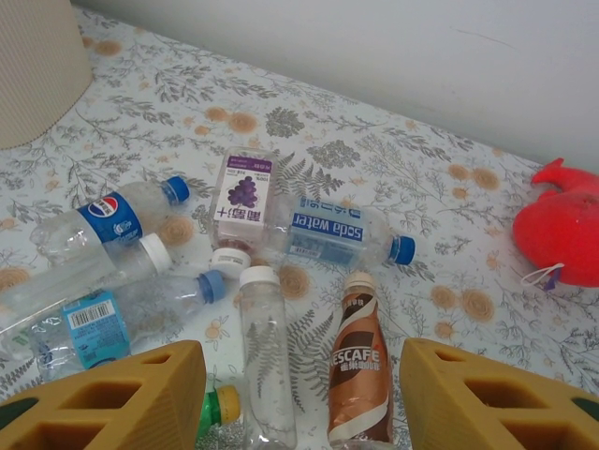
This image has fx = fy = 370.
If the Pepsi bottle at [108, 216] tows the grape-label bottle at [243, 192] behind it, which way is the pair heading in the image, left or right? Answer: left
Filling the blank in 'the grape-label bottle at [243, 192] is to the ___ of the brown Nescafe bottle at [360, 375]', which word makes it true, right or left? Answer: left
If motion from the brown Nescafe bottle at [360, 375]'s position to the Pepsi bottle at [108, 216]'s position continued one more equal step, would it end up to the left or right of the Pepsi bottle at [108, 216]? Answer: left
